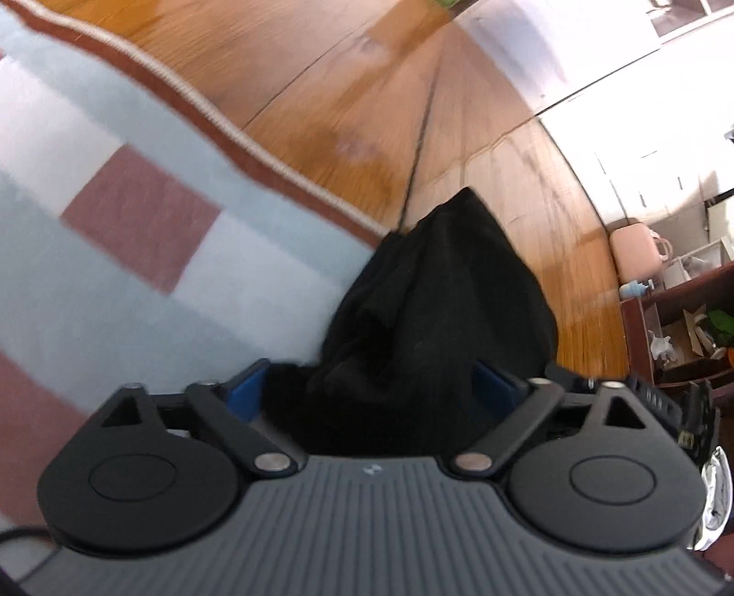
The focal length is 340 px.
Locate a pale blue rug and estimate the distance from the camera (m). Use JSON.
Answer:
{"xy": [115, 275], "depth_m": 0.117}

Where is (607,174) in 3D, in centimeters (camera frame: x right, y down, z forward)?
(100.8, -49.1, 113.2)

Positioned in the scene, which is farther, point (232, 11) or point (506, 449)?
point (232, 11)

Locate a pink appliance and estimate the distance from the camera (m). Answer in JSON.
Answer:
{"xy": [638, 248], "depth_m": 1.174}

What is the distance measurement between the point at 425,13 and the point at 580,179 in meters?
0.977

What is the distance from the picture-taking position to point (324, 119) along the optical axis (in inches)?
9.46

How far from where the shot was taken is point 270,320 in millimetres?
164

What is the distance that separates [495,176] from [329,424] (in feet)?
1.337

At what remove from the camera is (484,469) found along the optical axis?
6.1 centimetres

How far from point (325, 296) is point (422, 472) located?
137mm

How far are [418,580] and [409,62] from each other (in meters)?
0.505

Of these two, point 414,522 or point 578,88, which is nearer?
point 414,522

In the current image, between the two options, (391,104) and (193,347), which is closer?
(193,347)

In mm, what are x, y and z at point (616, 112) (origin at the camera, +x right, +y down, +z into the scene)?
(932, -673, 903)

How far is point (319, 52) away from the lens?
266 mm

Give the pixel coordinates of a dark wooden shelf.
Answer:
(679, 321)

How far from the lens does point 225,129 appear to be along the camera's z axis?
0.583 feet

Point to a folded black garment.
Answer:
(441, 294)

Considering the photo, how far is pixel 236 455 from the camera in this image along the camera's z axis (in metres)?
0.065

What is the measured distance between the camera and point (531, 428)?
7.0cm

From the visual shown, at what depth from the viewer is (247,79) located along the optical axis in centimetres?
20.1
